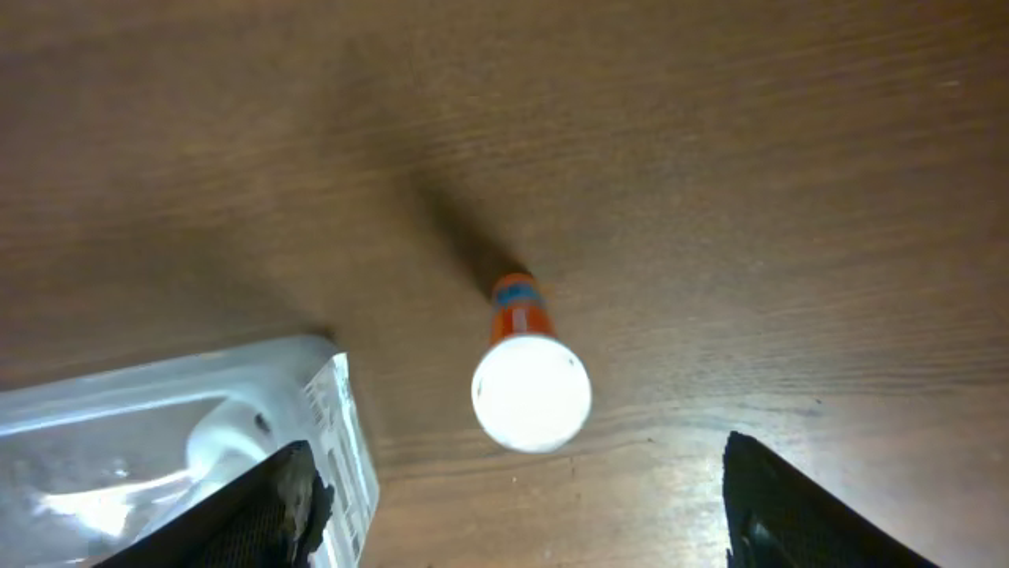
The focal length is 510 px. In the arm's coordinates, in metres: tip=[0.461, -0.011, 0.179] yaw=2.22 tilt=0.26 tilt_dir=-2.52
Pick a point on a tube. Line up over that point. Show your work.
Tube: at (532, 387)
Spot straight below the gripper: (499, 374)
Offset right in the picture ~ 0.009 m
Offset up in the picture ~ -0.004 m
Picture right, in the arm's axes = (cos(yaw), sin(yaw)) = (cos(2.22), sin(2.22)) = (-0.605, 0.797)
Picture up, in the arm's axes = (-sin(yaw), cos(yaw)) = (-0.797, -0.605)
Move = offset right * picture right + offset up * picture up = 0.009 * (-0.605, 0.797) + (-0.004) * (-0.797, -0.605) = (-0.002, 0.010) m
New position = tip + move = (0.461, -0.011) + (-0.002, 0.010) = (0.459, -0.001) m
Distance to move = sqrt((-0.002)**2 + 0.010**2) = 0.010 m
Lined up before the move (within 0.02 m)? 0.010 < 0.02, so yes
